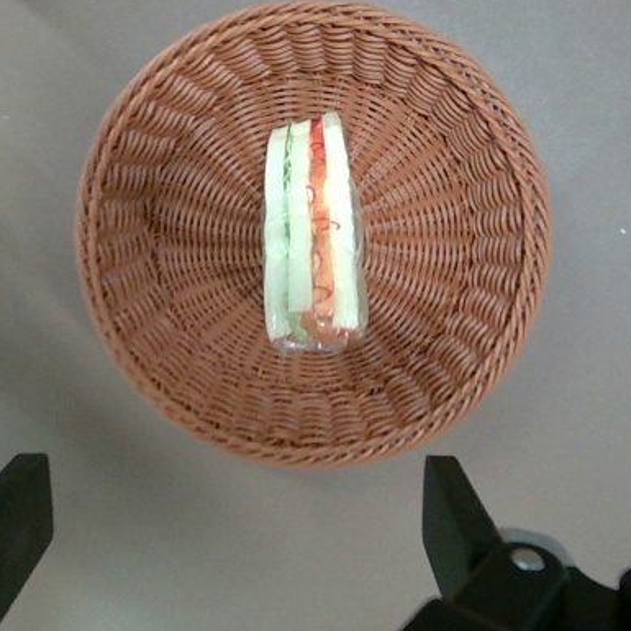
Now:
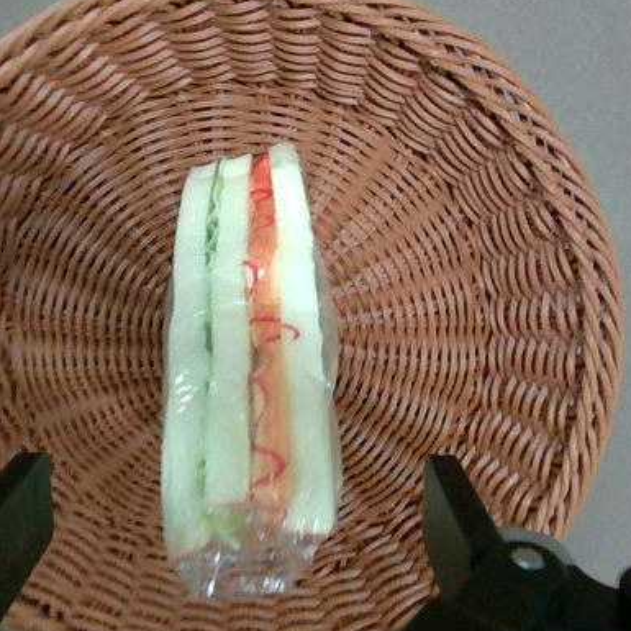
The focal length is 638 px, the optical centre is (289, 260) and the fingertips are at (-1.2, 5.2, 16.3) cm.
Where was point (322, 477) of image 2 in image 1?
[352, 299]
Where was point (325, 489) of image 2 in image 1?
[354, 305]
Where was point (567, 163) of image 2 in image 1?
[513, 120]
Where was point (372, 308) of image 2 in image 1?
[391, 219]
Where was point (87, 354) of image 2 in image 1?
[206, 253]
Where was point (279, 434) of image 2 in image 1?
[327, 278]
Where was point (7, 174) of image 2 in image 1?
[156, 137]
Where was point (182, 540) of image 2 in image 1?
[276, 329]
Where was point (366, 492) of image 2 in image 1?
[390, 343]
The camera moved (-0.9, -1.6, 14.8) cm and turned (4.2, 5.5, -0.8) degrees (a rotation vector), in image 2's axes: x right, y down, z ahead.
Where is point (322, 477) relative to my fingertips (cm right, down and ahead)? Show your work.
Same point in image 1: (352, 299)
Lens distortion: small
With the camera's turn undone = (352, 299) rotated by (-4.2, -5.5, 0.8) degrees = (290, 346)
Shift in y = 346 - 477 = -131 px
Pixels from centre = 346 - 260 = 86 px
Depth = (focal length · move down - pixels from centre · move ahead) / shift = (638 · (-1.6) - 86 · 14.8) / (-131) = (-1020.8 - 1272.8) / (-131) = -2293.6 / (-131) = 17.5 cm
Right of the camera = (x - centre x) · depth / focal length = (322 - 289) · 17.5 / 638 = 0.9 cm
Down from the camera = (y - centre y) · depth / focal length = (477 - 260) · 17.5 / 638 = 6.0 cm
From the fingertips = (right, down, depth) - fingertips = (0.9, 6.0, 17.5) - (-1.2, 5.2, 16.3) = (2.1, 0.8, 1.2) cm
Would the fingertips close on that exact spot? maybe
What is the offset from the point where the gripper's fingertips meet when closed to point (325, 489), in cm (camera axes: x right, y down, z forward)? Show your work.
Same point in image 1: (354, 305)
Lens distortion: small
With the camera's turn undone = (354, 305) rotated by (-4.2, -5.5, 0.8) degrees = (292, 352)
Shift in y = 352 - 489 = -137 px
Pixels from centre = 352 - 260 = 92 px
Depth = (focal length · move down - pixels from centre · move ahead) / shift = (638 · (-1.6) - 92 · 14.8) / (-137) = (-1020.8 - 1361.6) / (-137) = -2382.4 / (-137) = 17.4 cm
Right of the camera = (x - centre x) · depth / focal length = (325 - 289) · 17.4 / 638 = 1.0 cm
Down from the camera = (y - centre y) · depth / focal length = (489 - 260) · 17.4 / 638 = 6.2 cm
From the fingertips = (right, down, depth) - fingertips = (1.0, 6.2, 17.4) - (-1.2, 5.2, 16.3) = (2.2, 1.0, 1.1) cm
Would the fingertips close on that exact spot? maybe
